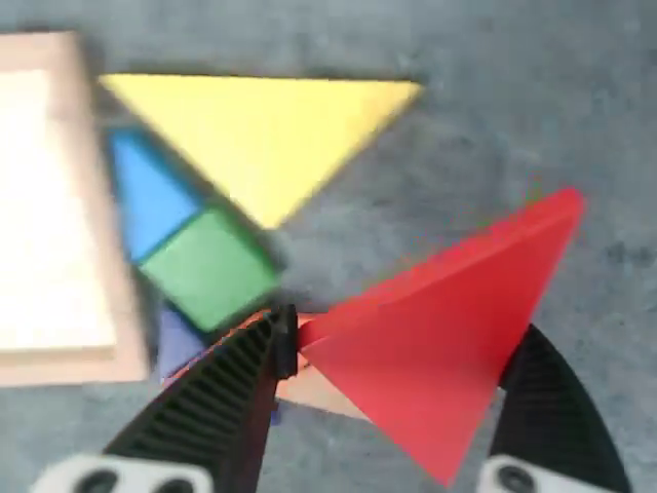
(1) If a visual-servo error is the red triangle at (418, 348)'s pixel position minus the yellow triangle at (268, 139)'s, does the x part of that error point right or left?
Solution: right
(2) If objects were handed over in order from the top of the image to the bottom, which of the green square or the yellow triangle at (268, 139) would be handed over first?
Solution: the yellow triangle
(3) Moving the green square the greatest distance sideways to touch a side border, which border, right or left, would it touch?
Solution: right
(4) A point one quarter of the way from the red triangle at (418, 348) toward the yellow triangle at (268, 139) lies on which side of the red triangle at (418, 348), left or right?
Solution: left
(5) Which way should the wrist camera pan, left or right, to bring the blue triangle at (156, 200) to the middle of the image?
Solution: left
